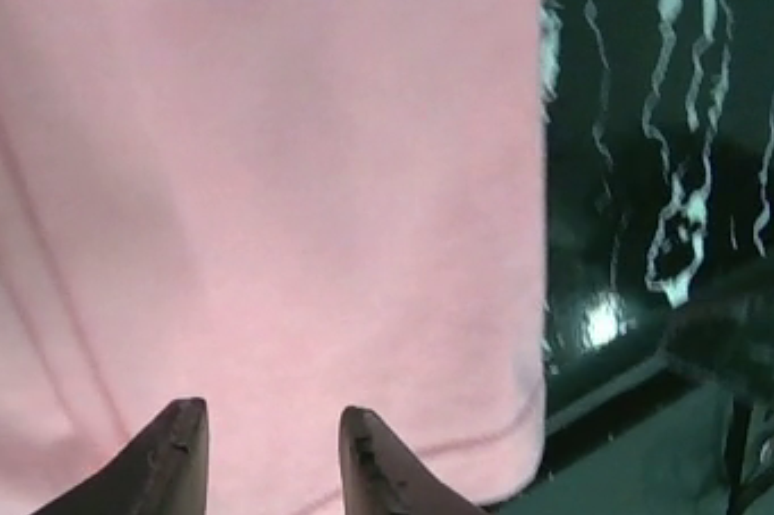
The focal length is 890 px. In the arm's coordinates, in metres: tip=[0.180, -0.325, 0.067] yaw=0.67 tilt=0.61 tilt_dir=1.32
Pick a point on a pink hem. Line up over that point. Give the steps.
Pink hem: pixel (459, 448)
Where the gripper would land: (160, 296)
Error right in the picture ≈ 0.082 m
Error up in the picture ≈ -0.065 m
Picture right, in the arm's axes = (cos(yaw), sin(yaw)) = (cos(0.67), sin(0.67)) = (0.784, 0.621)
Picture up, in the arm's axes = (-sin(yaw), cos(yaw)) = (-0.621, 0.784)
Move = error right × picture right + error up × picture up = 0.082 × (0.784, 0.621) + (-0.065) × (-0.621, 0.784) = (0.105, 0.000) m
Goal = tip + move = (0.180, -0.325) + (0.105, 0.000) = (0.285, -0.325) m
Length of the move = √(0.105² + 0.000²) = 0.105 m
Lined up before moving (within 0.02 m)? 0.105 ≥ 0.02, so no
